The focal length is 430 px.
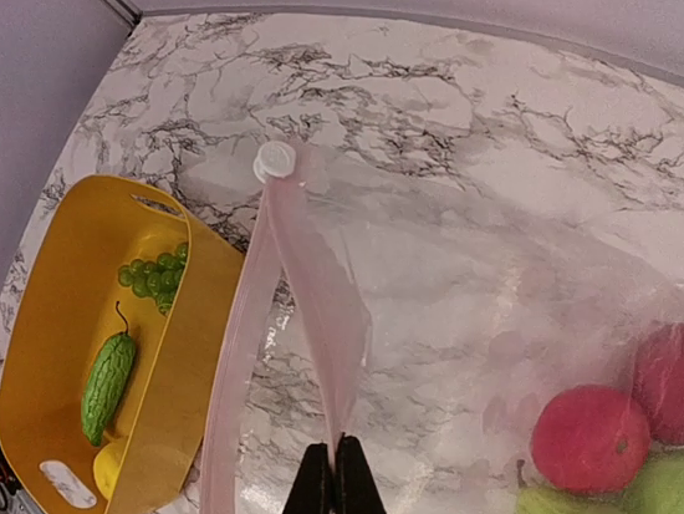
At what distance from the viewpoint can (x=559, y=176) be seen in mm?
326

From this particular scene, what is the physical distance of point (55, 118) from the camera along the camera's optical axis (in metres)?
0.620

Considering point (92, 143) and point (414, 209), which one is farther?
point (92, 143)

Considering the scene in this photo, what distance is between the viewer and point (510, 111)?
35.5 cm

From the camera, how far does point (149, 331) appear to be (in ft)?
1.377

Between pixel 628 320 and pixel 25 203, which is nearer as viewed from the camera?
pixel 628 320

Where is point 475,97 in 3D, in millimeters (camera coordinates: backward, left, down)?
(-370, -127, -148)

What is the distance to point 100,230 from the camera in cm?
40.8

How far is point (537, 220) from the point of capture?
1.061 ft

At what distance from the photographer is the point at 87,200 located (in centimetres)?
37.6

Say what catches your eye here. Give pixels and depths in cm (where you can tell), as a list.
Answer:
- zipper [240, 346]
- bin [199, 359]: 31.6 cm
- grapes [156, 274]: 38.3 cm
- tomato [591, 437]: 23.3 cm

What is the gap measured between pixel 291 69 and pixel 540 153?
28.8 centimetres

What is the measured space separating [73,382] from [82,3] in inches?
25.48

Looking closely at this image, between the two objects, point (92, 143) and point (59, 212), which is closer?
point (59, 212)

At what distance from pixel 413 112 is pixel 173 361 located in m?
0.302

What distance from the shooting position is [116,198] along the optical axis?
38.5 centimetres

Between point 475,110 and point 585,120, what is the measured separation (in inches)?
4.06

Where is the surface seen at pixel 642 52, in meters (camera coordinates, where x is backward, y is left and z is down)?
(-0.320, -0.301, -0.197)
